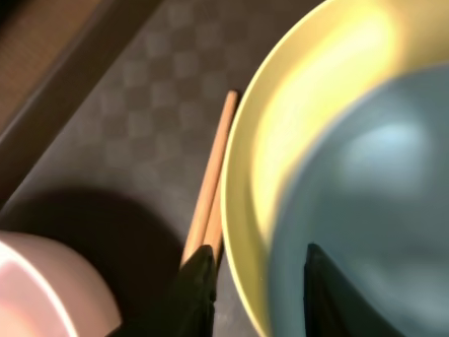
Query: In this wrist-cam shot, is the yellow plate located at 410,20 on the left or the right side of the fingers?
Result: right
Query: What's the tool-frame vertical offset between the gripper's line and the yellow plate located at 410,20? Write numbers in words.
Result: up: six centimetres
Query: In the direction the gripper is pointing, how far off is the yellow plate located at 410,20? Write numbers in words.
Result: seven centimetres
